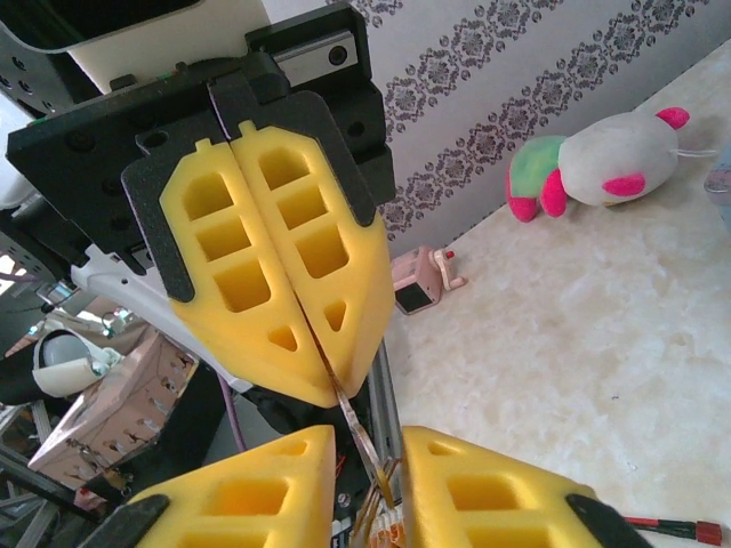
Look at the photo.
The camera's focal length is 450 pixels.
Prompt: Depth of the spot at pixel 240,298 from the viewer? Measure in cm.
Response: 10.2 cm

Prompt: Depth of the spot at pixel 712,243 from the viewer? Measure in cm.
Response: 39.1 cm

Prompt: Depth of the spot at pixel 507,290 from the viewer? Measure in cm.
Response: 53.1 cm

